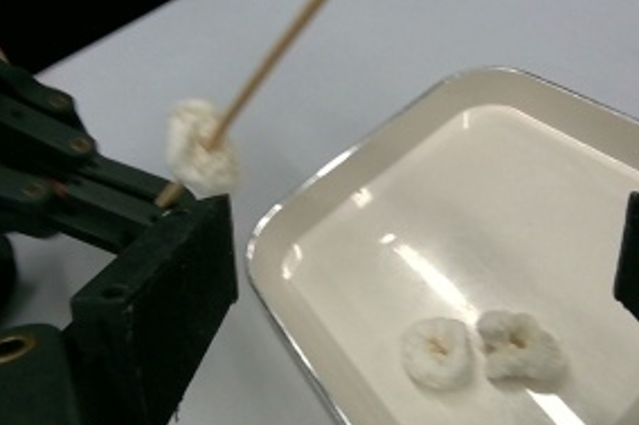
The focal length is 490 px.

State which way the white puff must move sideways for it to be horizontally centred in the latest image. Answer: Left
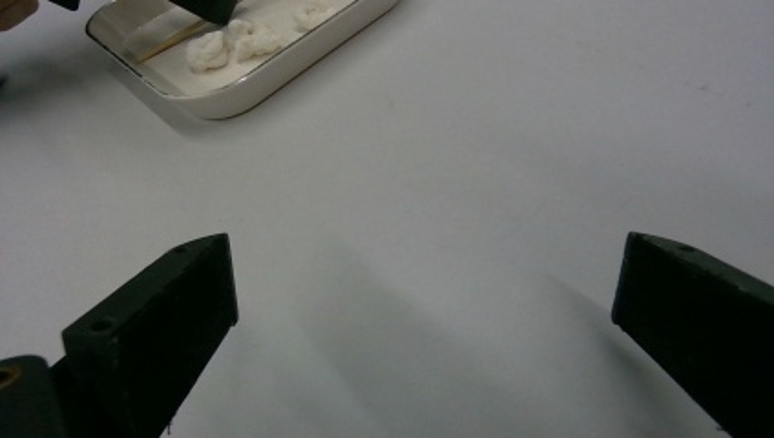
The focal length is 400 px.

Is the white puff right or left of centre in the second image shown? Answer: Left
